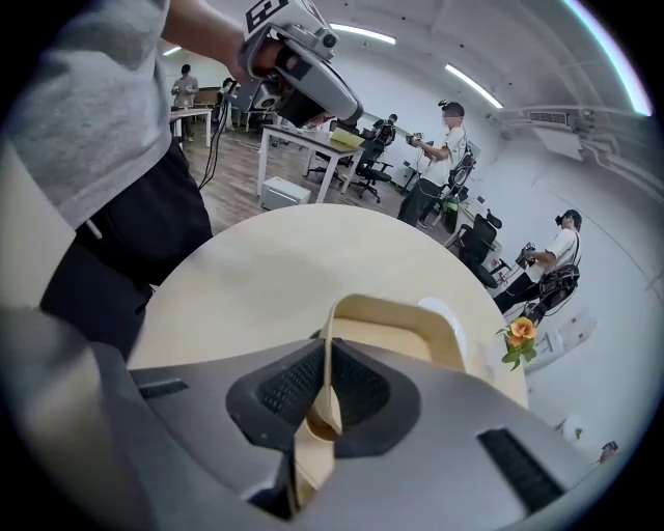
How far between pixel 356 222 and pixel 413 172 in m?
4.493

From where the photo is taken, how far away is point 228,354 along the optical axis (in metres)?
0.151

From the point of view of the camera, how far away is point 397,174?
3.773 metres

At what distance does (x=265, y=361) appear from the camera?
7.0cm

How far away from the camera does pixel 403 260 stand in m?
0.388

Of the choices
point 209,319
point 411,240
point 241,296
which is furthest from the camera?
point 411,240

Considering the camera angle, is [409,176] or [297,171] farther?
[409,176]

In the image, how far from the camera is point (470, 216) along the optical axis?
6.769 ft

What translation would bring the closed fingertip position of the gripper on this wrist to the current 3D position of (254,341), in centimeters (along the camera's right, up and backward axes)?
(-8.9, -4.3, -6.5)

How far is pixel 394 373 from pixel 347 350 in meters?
0.039

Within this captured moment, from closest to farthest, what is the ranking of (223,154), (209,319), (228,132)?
(209,319) → (223,154) → (228,132)

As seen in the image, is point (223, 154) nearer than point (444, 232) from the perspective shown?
Yes

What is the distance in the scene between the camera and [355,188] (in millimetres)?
2806

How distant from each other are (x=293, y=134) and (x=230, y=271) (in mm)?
1417

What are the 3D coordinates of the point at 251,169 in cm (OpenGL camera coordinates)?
(-118.8, 140.4, -196.5)

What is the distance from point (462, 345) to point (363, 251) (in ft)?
0.996

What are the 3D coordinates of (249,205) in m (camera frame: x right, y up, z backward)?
(-0.847, 0.603, -1.450)

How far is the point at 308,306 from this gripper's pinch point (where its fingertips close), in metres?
0.125

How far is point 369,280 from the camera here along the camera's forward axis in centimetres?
30.3

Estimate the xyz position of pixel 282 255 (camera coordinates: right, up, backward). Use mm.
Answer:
(-89, 16, -275)

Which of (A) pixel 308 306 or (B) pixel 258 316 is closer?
(B) pixel 258 316

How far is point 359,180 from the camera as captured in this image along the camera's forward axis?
2.866 metres

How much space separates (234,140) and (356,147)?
10.136ft

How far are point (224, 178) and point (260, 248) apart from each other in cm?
212.2

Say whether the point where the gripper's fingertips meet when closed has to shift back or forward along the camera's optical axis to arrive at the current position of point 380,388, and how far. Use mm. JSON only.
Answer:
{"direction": "back", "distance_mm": 48}

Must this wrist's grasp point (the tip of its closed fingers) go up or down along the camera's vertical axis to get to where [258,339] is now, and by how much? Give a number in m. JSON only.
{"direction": "down", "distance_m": 0.041}

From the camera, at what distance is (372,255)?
1.178 feet
